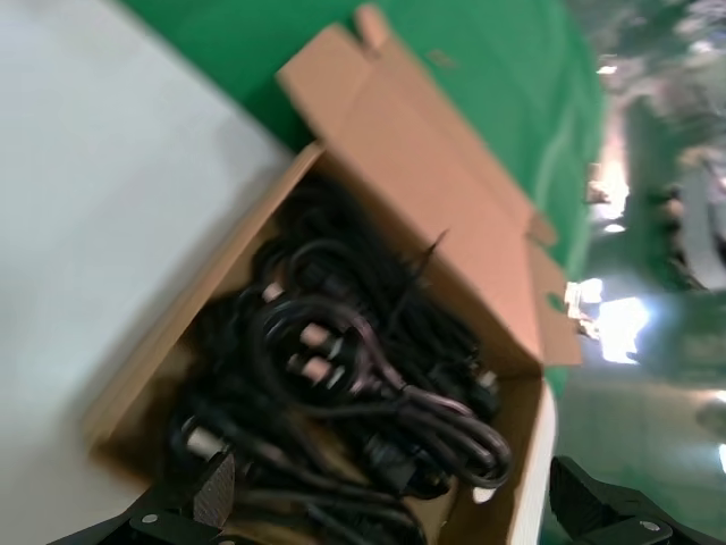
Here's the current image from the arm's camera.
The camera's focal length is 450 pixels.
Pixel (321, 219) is 2.3 centimetres above the table.
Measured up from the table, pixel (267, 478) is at 3.0 centimetres.
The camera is 24.9 centimetres above the table.
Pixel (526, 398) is 4.4 centimetres above the table.
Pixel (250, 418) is 3.9 centimetres above the table.
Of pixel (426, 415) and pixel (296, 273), pixel (296, 273) is lower.
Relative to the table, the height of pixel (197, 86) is 0.0 centimetres.
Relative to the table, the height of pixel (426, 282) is 3.3 centimetres.
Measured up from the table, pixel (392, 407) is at 5.2 centimetres.
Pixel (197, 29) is 0.0 centimetres above the table.
